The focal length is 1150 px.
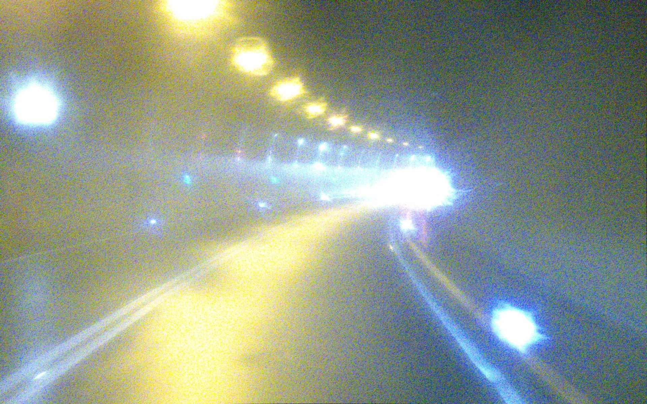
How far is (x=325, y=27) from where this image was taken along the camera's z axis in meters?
27.0

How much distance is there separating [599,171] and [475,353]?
362 cm

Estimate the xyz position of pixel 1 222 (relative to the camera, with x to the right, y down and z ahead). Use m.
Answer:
(-6.80, 0.51, 24.58)

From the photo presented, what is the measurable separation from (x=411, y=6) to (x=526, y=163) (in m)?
5.98

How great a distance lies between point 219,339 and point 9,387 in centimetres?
307

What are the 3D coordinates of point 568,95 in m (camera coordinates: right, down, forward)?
(3.20, -1.32, 14.95)

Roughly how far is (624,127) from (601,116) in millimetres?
1099

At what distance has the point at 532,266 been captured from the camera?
16778 millimetres

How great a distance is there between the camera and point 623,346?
32.6 feet

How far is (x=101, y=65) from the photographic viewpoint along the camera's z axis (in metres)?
31.4

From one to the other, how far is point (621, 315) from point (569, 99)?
4305mm

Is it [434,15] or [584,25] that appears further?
[434,15]

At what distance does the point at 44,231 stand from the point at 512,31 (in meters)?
13.5

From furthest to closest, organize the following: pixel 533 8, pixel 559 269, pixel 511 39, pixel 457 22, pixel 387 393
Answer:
pixel 457 22
pixel 511 39
pixel 533 8
pixel 559 269
pixel 387 393

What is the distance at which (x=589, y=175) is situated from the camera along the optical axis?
44.7 ft

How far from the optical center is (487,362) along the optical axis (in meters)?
9.81

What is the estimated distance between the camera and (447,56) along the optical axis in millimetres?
29436

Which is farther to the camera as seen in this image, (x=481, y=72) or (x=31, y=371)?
(x=481, y=72)

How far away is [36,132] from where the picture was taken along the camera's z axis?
27.6 meters

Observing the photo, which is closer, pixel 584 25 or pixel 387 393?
pixel 387 393

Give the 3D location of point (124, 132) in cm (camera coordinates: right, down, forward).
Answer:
(-619, -205, 3637)

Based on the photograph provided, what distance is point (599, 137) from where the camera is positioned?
510 inches

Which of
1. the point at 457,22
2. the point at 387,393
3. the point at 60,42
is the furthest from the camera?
the point at 60,42
